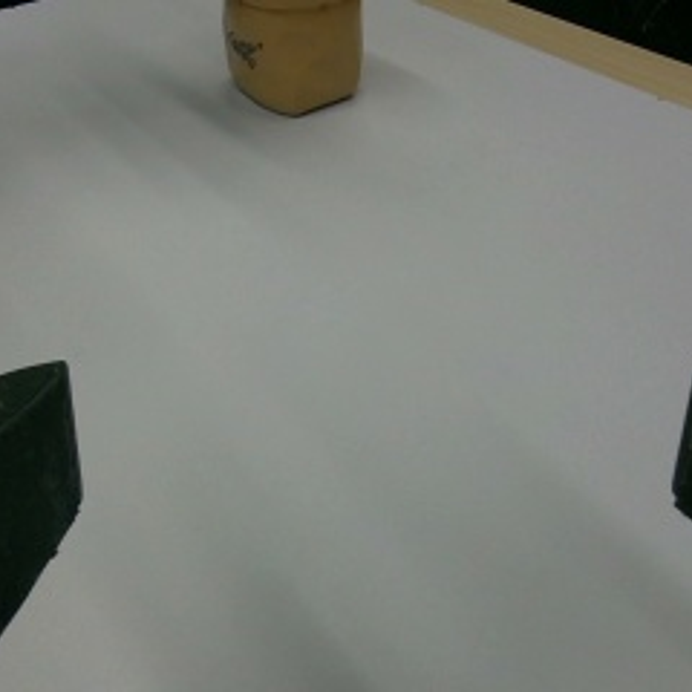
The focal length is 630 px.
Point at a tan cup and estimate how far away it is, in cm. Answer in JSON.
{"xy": [289, 36], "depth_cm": 32.0}
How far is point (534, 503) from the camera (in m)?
0.188
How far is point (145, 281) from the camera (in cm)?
26.3
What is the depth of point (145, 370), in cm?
22.9
